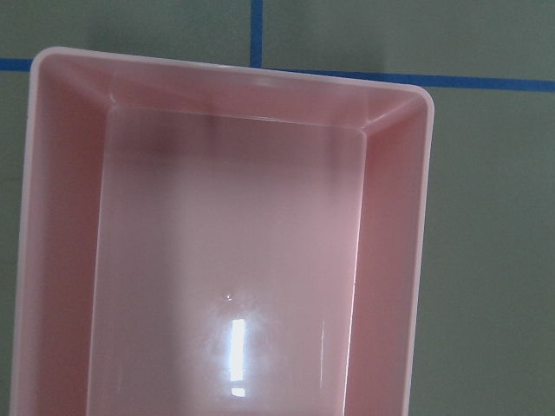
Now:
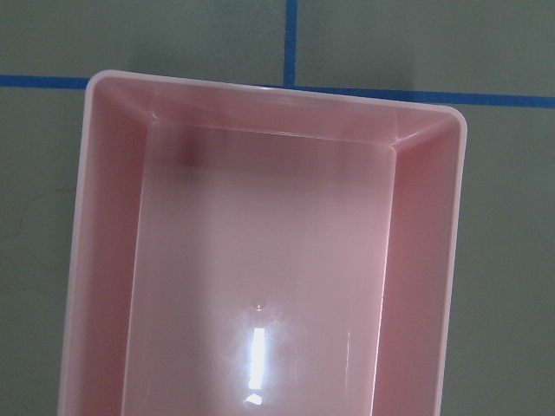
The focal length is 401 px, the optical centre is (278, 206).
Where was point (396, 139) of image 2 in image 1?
[366, 121]
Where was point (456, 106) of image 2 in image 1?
[426, 87]
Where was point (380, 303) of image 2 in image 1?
[352, 290]
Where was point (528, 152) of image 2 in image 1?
[499, 135]
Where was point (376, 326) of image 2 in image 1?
[349, 313]
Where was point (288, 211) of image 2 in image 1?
[257, 198]
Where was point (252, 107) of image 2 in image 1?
[214, 89]
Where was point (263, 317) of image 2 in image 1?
[232, 307]
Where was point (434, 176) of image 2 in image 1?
[402, 159]
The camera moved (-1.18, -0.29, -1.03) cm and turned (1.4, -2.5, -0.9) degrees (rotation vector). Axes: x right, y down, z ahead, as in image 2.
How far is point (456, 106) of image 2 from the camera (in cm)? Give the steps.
Same point in image 1: (426, 87)
Lens distortion: small
Without the rotation = (426, 87) rotated by (-1.4, 2.5, 0.9) degrees = (447, 98)
Parallax in x = 447 − 456 = -9 px, too small to triangulate
Depth ≈ 36.8 cm
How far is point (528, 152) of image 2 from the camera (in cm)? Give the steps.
Same point in image 1: (499, 135)
Lens distortion: small
Without the rotation = (499, 135) rotated by (-1.4, 2.5, 0.9) degrees = (522, 147)
Parallax in x = 522 − 528 = -6 px, too small to triangulate
Depth ≈ 37.1 cm
